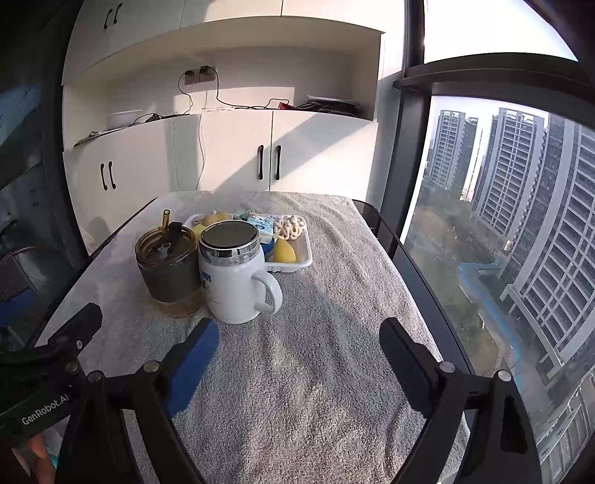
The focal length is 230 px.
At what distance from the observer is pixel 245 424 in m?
0.190

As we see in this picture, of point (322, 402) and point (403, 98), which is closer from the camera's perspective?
point (322, 402)

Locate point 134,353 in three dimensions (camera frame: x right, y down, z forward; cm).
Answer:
(-22.5, 13.0, 23.3)

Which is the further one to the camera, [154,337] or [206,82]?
[206,82]

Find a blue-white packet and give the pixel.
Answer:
(261, 223)

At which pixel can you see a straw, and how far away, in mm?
(166,218), 236 mm

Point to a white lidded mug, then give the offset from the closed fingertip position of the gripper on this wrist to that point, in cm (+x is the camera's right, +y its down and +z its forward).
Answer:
(232, 276), offset (-7.7, -1.6, 12.9)

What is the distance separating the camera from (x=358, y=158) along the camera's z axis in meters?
0.785

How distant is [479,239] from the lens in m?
0.593

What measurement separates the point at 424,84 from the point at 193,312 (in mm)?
874

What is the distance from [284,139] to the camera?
73.9 cm

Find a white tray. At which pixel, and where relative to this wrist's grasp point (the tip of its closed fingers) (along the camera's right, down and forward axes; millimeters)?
[303, 261], offset (8, -31, 274)

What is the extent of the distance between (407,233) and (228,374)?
95.2cm

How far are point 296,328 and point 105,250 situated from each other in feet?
1.645

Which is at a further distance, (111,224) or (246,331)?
(111,224)

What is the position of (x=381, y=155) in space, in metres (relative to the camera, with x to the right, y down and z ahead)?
(0.323, -0.397, 0.778)

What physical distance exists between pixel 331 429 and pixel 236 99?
1.321 meters

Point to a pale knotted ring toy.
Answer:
(290, 226)

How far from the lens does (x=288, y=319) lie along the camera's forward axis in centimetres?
32.0

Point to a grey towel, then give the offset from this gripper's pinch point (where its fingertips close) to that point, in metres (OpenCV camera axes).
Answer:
(316, 372), offset (0.021, 0.102, 0.122)

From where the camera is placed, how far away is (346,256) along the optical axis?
463 millimetres

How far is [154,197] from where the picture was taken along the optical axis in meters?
0.822

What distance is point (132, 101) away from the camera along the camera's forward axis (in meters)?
0.836
